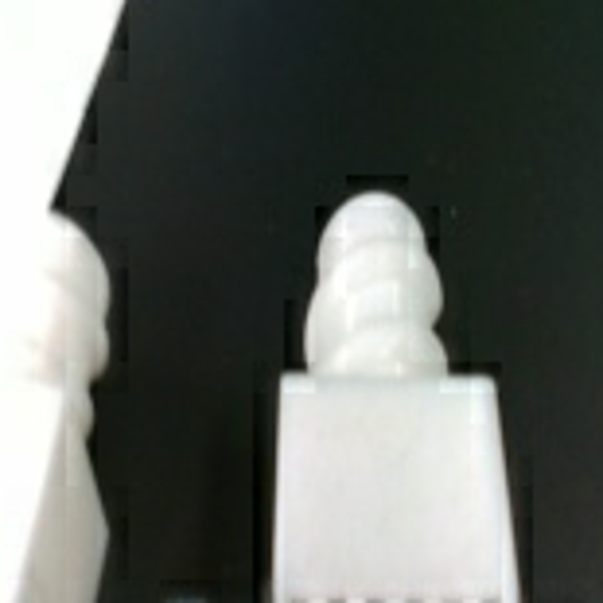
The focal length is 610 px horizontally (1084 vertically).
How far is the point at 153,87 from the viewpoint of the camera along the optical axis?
0.169 metres

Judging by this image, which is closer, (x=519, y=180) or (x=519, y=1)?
(x=519, y=180)

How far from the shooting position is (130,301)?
14.2cm

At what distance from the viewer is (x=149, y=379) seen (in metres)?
0.135

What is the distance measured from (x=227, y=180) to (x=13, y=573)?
0.081m

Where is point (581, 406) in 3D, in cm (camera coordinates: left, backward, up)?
(-6.3, -13.5, -1.3)

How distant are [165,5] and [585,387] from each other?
0.419ft

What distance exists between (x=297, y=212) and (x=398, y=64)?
1.75 inches

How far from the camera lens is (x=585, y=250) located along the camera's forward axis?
0.498 ft

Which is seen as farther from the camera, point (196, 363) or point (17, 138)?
point (17, 138)

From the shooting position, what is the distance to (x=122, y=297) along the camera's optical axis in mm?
142

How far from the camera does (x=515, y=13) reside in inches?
7.36

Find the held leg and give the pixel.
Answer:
(387, 480)

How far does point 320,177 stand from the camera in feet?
0.519

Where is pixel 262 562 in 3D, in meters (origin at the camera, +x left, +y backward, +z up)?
(0.008, -0.120, -0.029)

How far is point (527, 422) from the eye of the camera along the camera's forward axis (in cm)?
13.3

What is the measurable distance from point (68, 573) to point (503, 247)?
10.6 centimetres

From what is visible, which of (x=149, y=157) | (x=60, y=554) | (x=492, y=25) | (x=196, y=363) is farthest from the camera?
(x=492, y=25)
